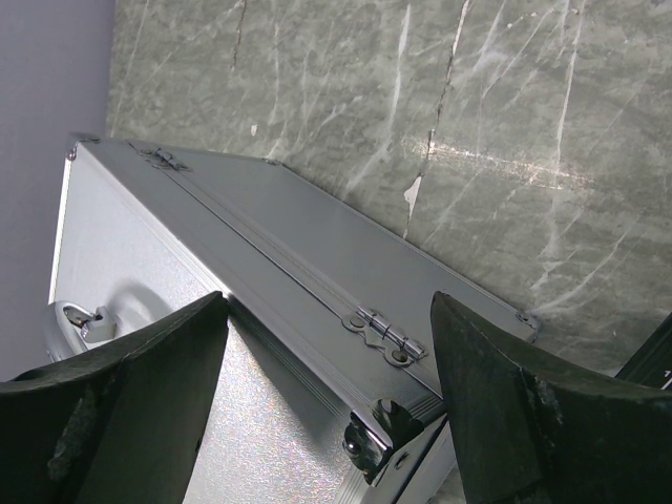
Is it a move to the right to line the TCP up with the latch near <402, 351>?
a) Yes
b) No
a
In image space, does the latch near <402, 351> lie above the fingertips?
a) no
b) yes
a
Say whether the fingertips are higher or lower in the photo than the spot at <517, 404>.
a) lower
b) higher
b
